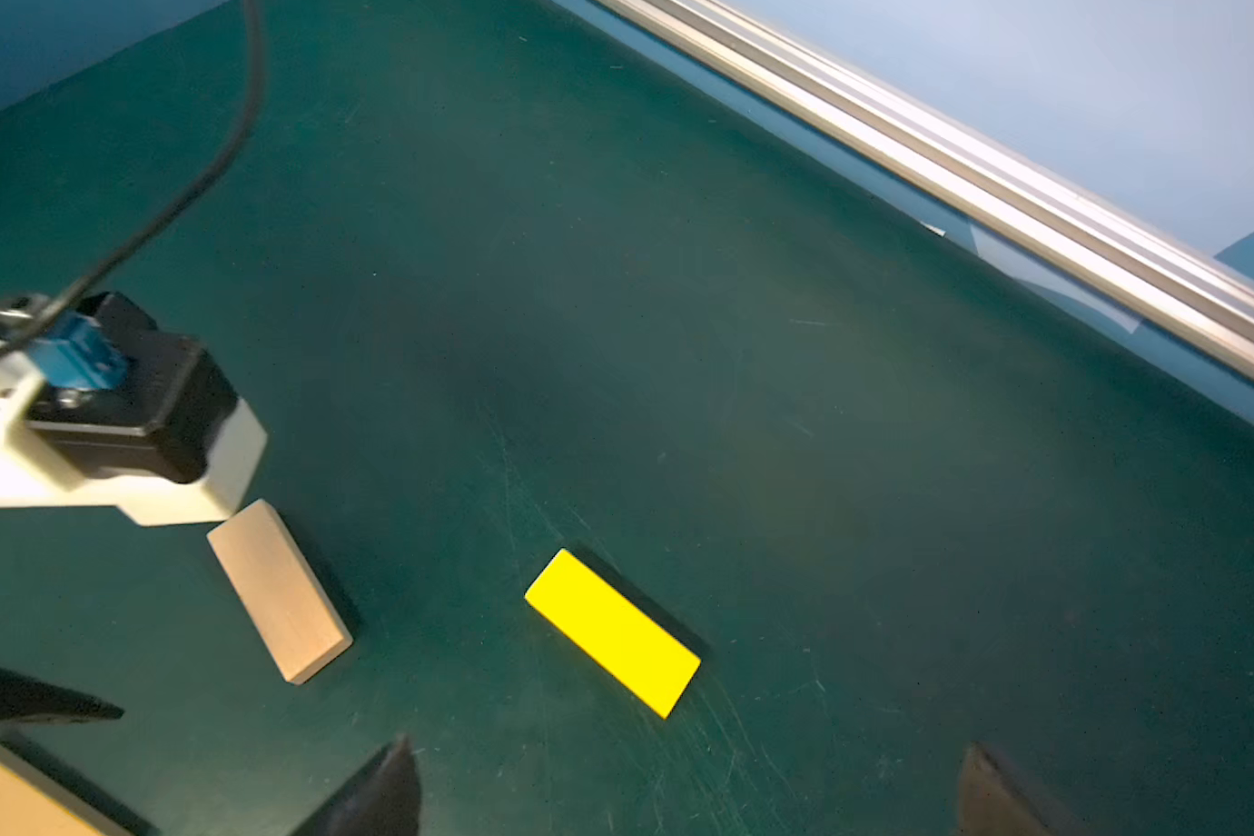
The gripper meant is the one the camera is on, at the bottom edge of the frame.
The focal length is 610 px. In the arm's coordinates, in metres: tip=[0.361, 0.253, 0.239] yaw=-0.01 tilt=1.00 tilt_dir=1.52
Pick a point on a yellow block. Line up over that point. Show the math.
Yellow block: pixel (573, 598)
Going straight down, the gripper lands at: (649, 830)
Error right in the image ≈ -0.042 m
Error up in the image ≈ 0.097 m
Image right, in the arm's axes = (cos(yaw), sin(yaw)) = (cos(-0.01), sin(-0.01)) = (1.000, -0.010)
Image up, in the arm's axes = (-sin(yaw), cos(yaw)) = (0.010, 1.000)
Move = error right · image right + error up · image up = -0.042 · (1.000, -0.010) + 0.097 · (0.010, 1.000) = (-0.041, 0.097) m
New position = tip + move = (0.361, 0.253) + (-0.041, 0.097) = (0.320, 0.350) m
Distance to move = √((-0.041)² + 0.097²) = 0.105 m
Lined up before moving (within 0.02 m)? 0.105 ≥ 0.02, so no
